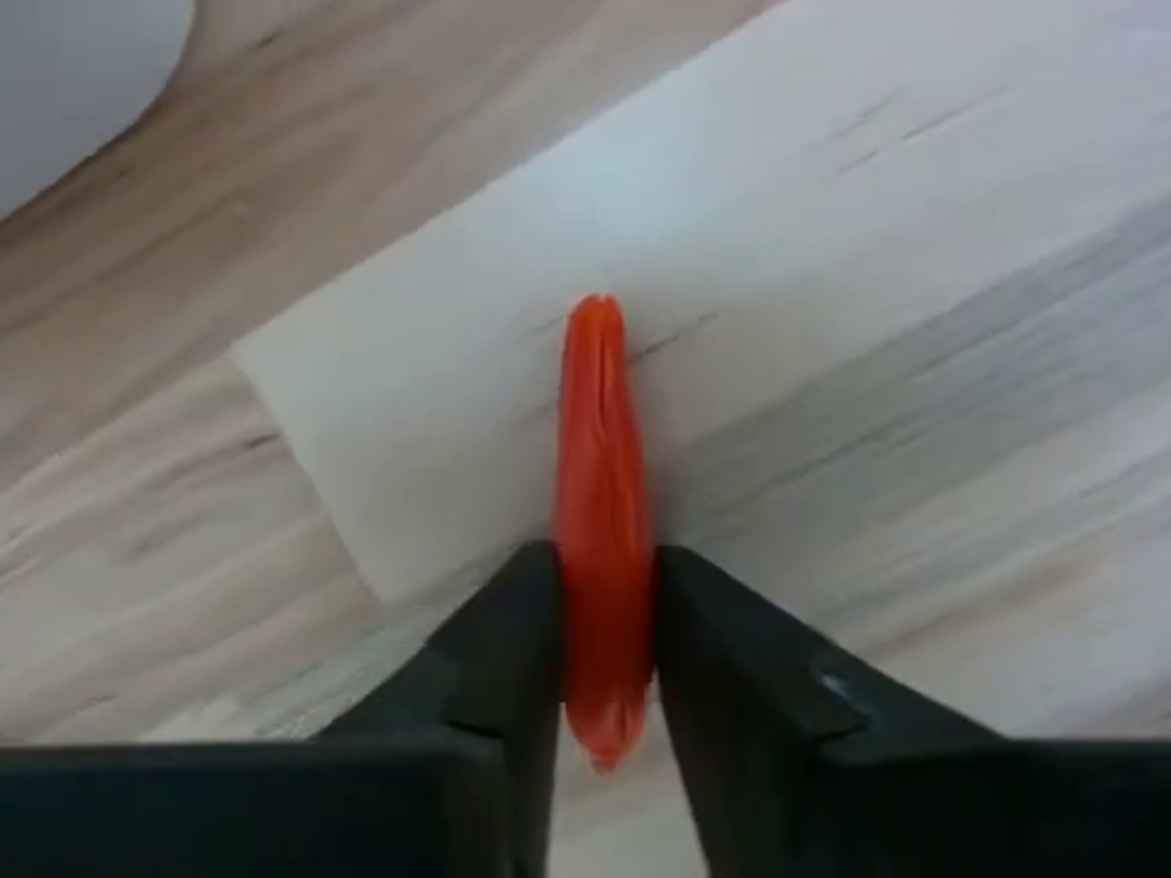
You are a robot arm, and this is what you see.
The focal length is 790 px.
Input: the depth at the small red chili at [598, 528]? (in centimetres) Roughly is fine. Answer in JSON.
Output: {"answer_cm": 10}
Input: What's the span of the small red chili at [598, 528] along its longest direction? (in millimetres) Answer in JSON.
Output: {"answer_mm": 62}
